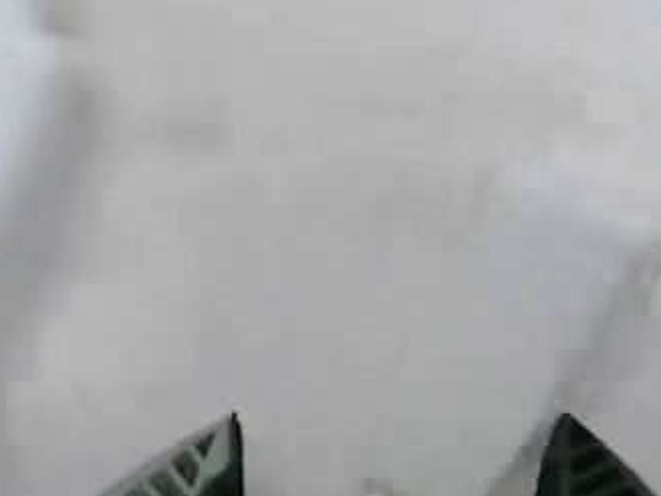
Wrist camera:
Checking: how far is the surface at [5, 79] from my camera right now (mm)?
That's 121 mm.

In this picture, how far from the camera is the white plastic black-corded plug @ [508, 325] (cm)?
It's 13 cm away.

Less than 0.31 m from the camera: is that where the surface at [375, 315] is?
Yep.

